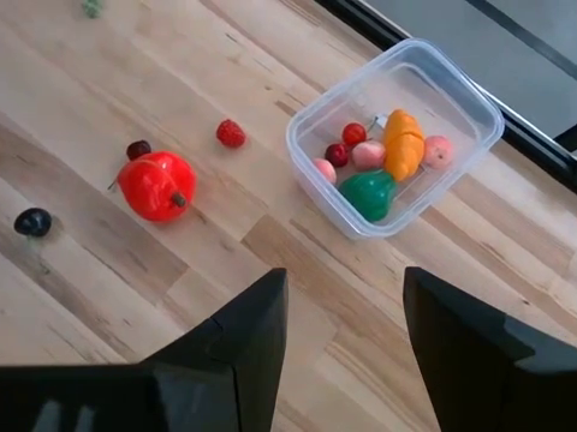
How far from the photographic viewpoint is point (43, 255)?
0.341 m

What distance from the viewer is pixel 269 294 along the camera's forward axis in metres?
0.086

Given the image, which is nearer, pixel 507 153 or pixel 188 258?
pixel 188 258

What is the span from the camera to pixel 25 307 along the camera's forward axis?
0.327m

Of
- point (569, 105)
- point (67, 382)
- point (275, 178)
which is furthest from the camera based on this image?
point (569, 105)

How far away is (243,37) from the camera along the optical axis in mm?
428

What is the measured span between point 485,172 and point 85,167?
15.68 inches

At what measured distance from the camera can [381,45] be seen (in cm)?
43.9

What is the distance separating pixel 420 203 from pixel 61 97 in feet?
1.138

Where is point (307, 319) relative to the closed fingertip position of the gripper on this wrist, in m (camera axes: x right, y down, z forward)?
(-0.001, 0.073, 0.237)

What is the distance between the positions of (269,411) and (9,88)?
0.429 meters

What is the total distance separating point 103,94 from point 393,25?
12.52 inches

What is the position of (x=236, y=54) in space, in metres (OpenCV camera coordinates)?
(-0.055, -0.173, 0.420)

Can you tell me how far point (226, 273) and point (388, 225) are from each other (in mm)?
150

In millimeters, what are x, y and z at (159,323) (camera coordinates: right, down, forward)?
(-107, 90, 333)

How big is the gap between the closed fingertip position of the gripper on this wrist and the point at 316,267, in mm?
253

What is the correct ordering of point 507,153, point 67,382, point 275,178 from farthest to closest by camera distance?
1. point 507,153
2. point 275,178
3. point 67,382

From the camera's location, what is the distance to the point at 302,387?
328 mm

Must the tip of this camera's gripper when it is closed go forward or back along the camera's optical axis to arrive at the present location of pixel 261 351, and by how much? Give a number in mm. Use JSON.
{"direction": "back", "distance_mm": 35}

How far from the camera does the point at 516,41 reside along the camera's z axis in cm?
160.2

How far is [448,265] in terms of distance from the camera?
372mm

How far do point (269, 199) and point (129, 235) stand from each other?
12.9 cm

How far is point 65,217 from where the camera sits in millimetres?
352

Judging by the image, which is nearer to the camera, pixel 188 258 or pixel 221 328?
pixel 221 328

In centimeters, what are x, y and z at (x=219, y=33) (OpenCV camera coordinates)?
(-7.4, -19.8, 42.6)

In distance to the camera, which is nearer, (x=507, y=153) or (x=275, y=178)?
(x=275, y=178)

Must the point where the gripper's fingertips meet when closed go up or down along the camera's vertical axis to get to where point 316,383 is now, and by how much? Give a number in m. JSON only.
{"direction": "down", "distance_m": 0.124}
